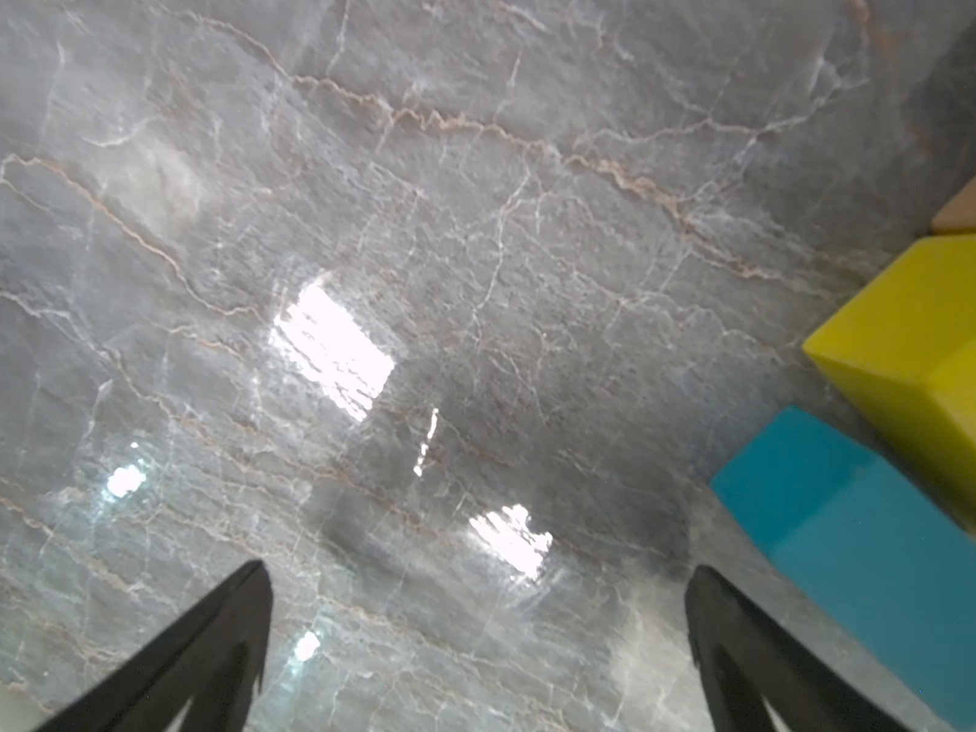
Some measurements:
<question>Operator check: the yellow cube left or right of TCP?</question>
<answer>right</answer>
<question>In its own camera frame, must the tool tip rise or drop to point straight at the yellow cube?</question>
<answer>up</answer>
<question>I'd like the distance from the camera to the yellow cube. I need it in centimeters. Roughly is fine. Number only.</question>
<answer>6</answer>
